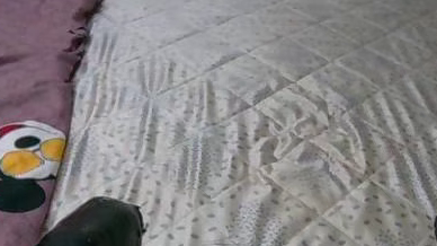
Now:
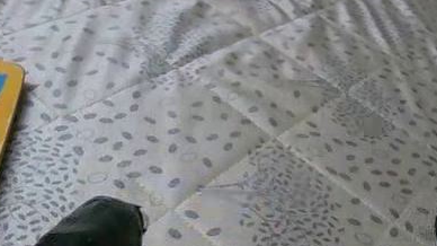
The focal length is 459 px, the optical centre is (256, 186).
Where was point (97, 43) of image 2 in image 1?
out of view
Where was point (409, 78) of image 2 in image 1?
out of view
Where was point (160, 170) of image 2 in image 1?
out of view
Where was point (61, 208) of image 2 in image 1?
out of view
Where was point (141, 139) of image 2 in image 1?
out of view
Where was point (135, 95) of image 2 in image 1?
out of view
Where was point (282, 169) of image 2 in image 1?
out of view
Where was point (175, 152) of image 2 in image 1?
out of view
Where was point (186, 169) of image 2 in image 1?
out of view
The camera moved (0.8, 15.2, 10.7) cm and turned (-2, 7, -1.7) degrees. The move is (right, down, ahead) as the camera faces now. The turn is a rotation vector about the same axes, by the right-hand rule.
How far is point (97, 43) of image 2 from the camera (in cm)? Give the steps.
Same point in image 1: out of view, so can't triangulate
Depth ≈ 34.6 cm
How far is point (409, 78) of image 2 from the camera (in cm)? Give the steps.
Same point in image 1: out of view, so can't triangulate
Depth ≈ 42.9 cm
